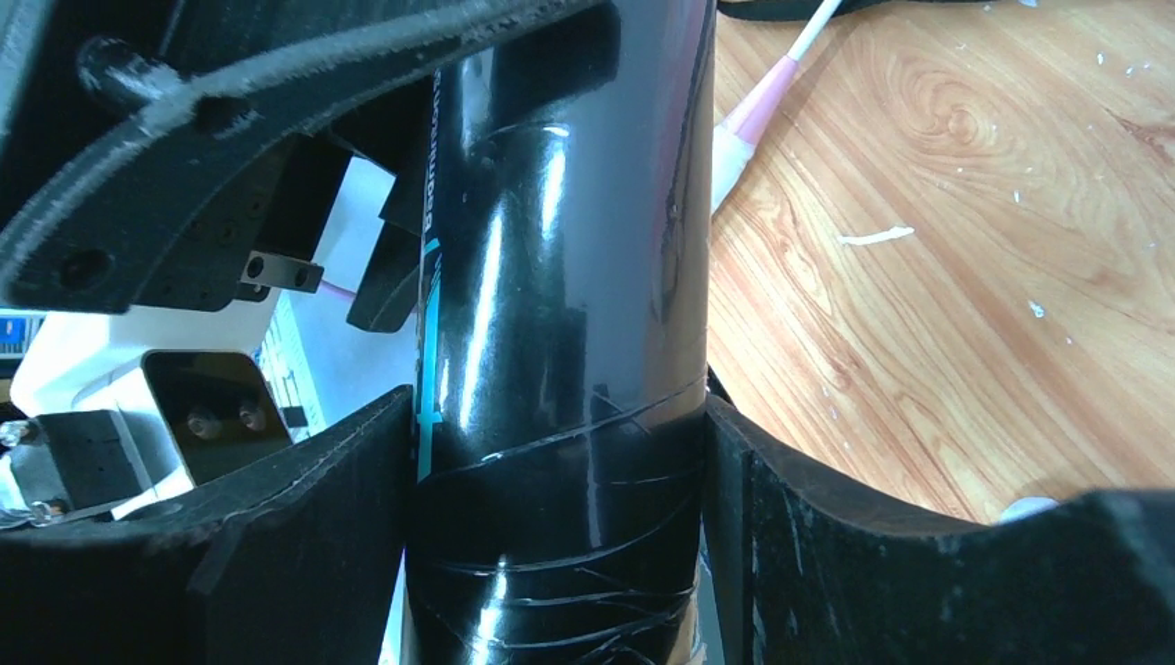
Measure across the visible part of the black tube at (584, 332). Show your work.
Physical size ≈ 5.6 cm
Endpoints: (421, 325), (703, 338)
Size in pixels = sqrt((703 - 421)^2 + (338 - 325)^2) = 282 px
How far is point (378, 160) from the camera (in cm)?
17.5
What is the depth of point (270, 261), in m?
0.162
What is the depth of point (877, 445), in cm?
27.5
